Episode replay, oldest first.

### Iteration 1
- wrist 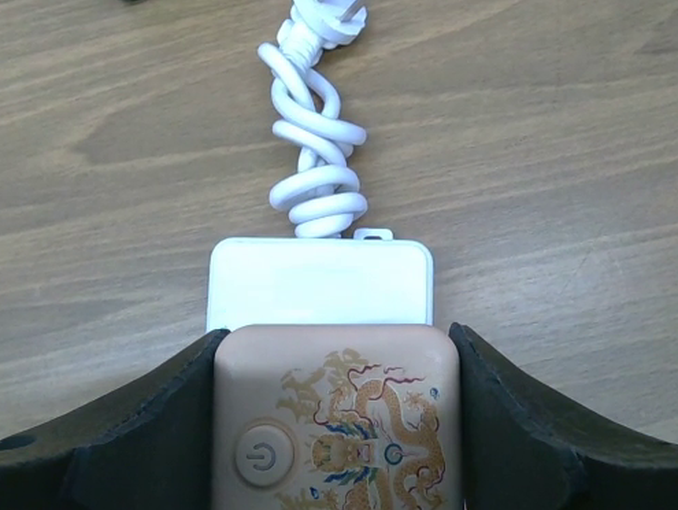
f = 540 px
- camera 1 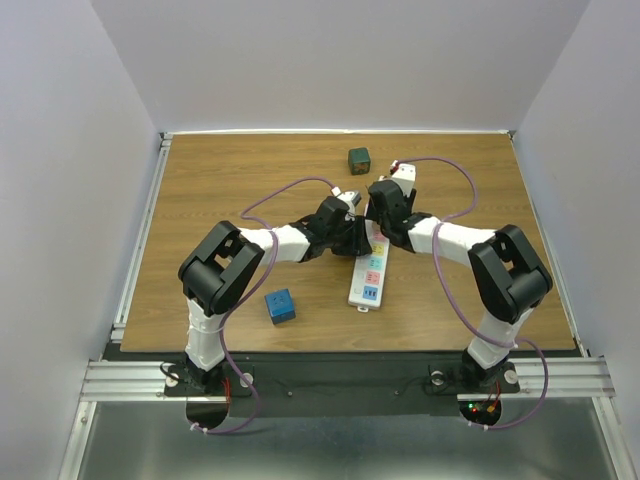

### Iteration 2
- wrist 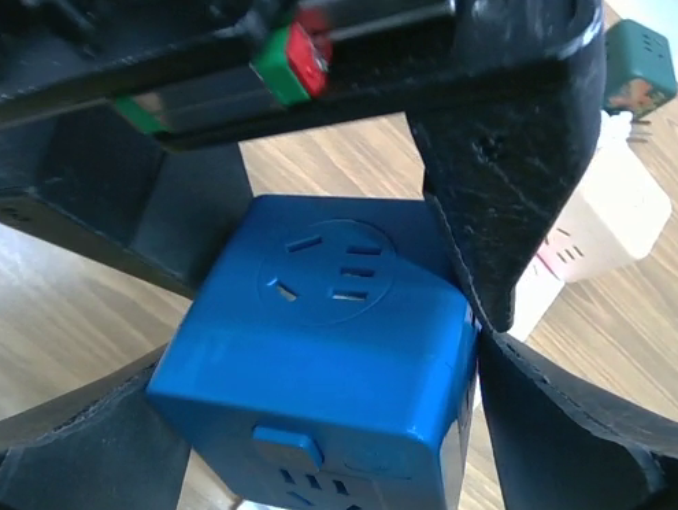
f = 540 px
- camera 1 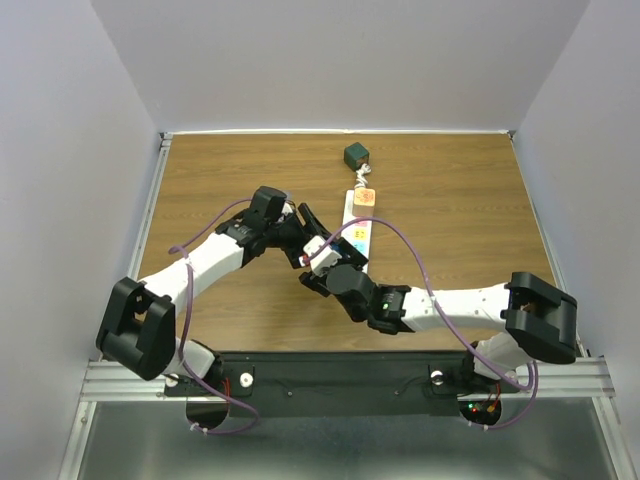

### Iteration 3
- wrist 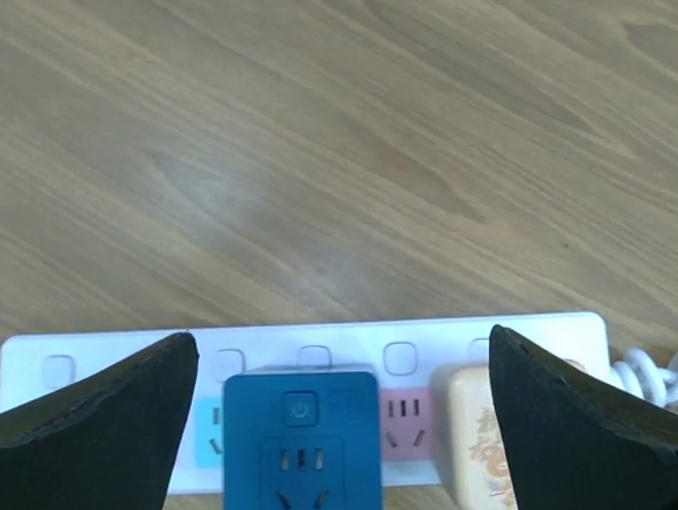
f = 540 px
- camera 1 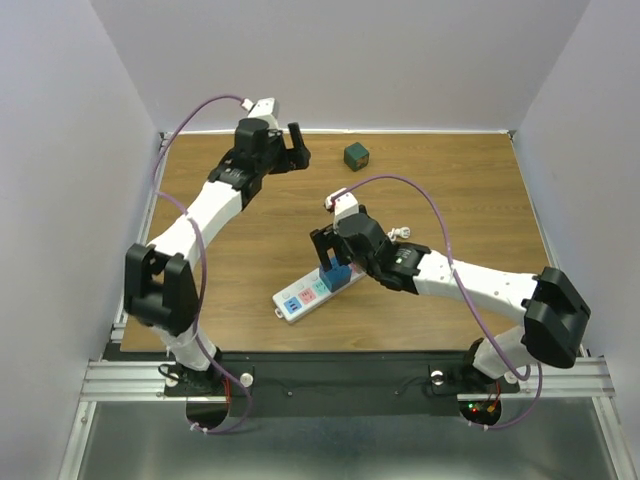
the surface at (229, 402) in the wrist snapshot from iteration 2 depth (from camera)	9.7 cm
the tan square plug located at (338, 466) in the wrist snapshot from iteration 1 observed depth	11.5 cm
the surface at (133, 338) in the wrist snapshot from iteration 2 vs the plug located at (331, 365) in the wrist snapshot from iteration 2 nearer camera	The plug located at (331, 365) in the wrist snapshot from iteration 2
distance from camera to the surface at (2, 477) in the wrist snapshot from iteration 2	6.7 cm
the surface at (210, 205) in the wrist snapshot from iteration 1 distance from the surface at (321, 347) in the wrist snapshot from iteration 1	12.4 cm
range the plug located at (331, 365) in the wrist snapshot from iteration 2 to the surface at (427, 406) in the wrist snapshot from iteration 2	1.9 cm
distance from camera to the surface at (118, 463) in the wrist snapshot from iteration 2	9.6 cm
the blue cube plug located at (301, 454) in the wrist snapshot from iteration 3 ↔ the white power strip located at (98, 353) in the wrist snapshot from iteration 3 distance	13.1 cm
